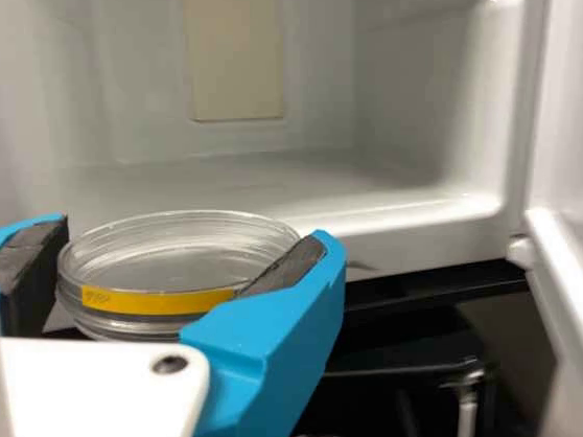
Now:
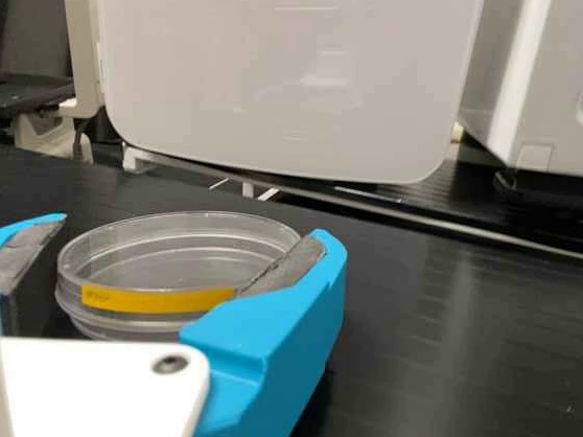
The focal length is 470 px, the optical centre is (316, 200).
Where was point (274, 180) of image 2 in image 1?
out of view
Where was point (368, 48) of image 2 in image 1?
out of view
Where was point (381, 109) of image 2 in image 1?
out of view
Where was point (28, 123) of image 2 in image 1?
out of view
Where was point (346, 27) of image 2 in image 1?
out of view
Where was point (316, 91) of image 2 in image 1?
out of view
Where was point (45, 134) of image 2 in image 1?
out of view
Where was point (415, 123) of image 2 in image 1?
out of view
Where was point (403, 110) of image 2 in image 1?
out of view
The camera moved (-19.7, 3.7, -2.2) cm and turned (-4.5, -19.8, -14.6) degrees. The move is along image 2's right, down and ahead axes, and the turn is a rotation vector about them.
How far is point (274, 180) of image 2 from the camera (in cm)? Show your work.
Match in image 1: out of view, so can't triangulate
Estimated depth ≈ 36.6 cm
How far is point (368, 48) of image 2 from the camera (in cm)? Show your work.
Match in image 1: out of view, so can't triangulate
Estimated depth ≈ 30.8 cm
